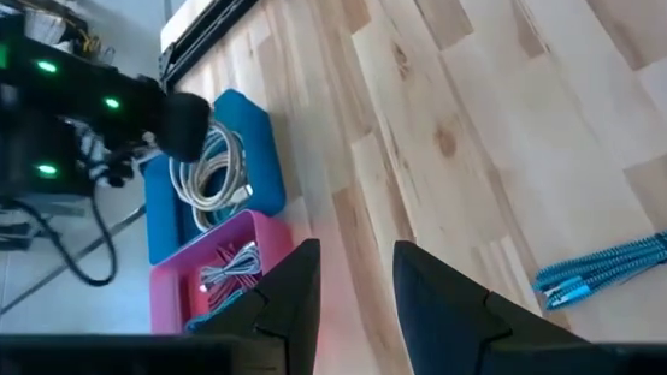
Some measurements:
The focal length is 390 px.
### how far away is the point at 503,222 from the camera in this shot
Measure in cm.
35.1 cm.

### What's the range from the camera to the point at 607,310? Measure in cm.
29.2 cm.

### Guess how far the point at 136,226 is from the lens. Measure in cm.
255.0 cm.

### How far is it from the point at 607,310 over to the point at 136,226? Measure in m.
2.727 m.

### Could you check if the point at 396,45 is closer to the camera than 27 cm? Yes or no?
No.

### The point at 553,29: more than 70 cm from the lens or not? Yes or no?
No.

